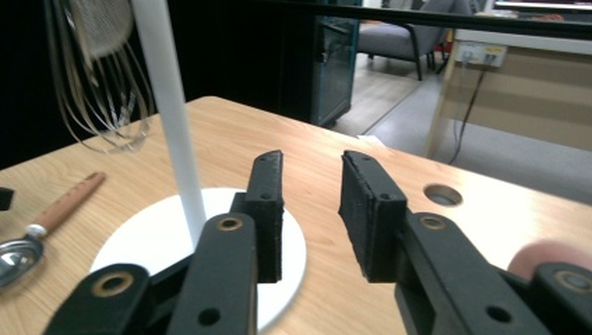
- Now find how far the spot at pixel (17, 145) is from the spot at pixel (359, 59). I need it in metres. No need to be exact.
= 3.49
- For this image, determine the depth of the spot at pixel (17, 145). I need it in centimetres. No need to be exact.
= 103
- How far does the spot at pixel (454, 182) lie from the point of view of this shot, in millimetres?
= 437
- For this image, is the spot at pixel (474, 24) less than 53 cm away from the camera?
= No
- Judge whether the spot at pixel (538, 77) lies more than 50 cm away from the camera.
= Yes
